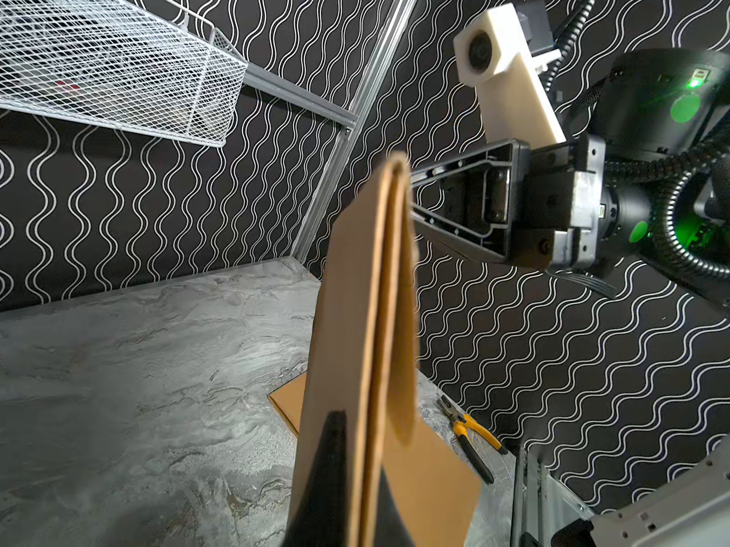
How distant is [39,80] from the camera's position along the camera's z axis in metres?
0.228

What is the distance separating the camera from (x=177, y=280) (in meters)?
0.597

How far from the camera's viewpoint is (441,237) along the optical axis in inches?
7.22

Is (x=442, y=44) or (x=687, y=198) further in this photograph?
(x=442, y=44)

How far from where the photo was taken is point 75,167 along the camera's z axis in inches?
15.63

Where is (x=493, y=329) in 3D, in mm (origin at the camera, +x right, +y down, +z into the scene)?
(288, 115, 711)

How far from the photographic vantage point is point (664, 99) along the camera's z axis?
7.50 inches

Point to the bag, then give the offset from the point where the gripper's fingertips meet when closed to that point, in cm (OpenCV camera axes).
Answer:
(365, 354), offset (0.4, -2.6, -1.7)

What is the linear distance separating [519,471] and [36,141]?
3.088ft

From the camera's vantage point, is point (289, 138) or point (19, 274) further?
point (289, 138)

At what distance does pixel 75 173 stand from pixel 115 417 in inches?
12.31

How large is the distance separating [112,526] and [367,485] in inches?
15.47

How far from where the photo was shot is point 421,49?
704mm

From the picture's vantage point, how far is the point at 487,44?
0.607 ft

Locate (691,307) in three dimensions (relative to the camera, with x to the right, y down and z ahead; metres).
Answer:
(0.538, 0.052, 0.535)

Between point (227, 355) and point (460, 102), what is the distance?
678mm

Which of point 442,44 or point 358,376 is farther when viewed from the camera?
point 442,44

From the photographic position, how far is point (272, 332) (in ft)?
2.028
